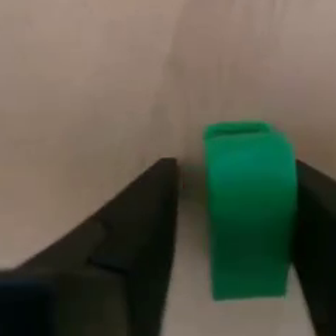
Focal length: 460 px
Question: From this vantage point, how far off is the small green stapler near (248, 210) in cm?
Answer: approximately 8 centimeters

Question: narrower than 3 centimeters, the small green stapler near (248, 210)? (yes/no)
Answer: yes

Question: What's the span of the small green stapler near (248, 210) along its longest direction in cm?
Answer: approximately 4 centimeters

